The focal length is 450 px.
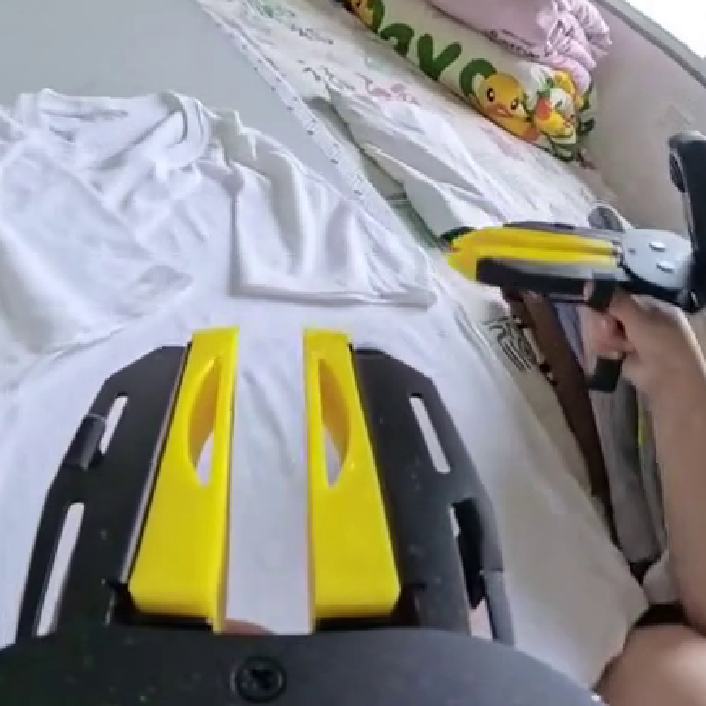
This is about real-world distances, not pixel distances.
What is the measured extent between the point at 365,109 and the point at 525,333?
1.349ft

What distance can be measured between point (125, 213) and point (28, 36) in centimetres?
43.2

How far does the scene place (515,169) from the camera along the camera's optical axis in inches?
38.28

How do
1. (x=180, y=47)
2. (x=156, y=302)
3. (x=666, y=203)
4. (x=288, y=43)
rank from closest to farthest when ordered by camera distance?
(x=156, y=302)
(x=180, y=47)
(x=288, y=43)
(x=666, y=203)

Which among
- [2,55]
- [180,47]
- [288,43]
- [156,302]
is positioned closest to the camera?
[156,302]

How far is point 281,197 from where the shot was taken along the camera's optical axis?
17.61 inches

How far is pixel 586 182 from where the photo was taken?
1.376 m

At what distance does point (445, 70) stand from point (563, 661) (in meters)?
1.378

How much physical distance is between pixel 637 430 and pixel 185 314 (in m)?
0.456

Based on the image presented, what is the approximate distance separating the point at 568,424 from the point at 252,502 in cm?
39.8

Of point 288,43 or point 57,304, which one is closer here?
point 57,304

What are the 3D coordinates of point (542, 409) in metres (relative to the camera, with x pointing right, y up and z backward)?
(0.212, -0.064, -0.490)

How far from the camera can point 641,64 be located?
4.353 ft

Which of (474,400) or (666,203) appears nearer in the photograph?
(474,400)

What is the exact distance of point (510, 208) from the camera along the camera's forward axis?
28.78 inches

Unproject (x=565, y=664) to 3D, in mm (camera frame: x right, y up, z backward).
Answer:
(175, -242, -295)

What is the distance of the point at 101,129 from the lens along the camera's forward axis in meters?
0.379

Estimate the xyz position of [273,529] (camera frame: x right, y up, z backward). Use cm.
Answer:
(-4.3, -10.2, -24.9)

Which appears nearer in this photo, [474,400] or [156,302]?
[156,302]

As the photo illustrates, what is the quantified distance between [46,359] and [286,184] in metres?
0.318

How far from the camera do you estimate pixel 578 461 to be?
0.478m

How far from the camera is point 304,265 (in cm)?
39.1

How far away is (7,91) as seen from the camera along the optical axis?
0.352 m
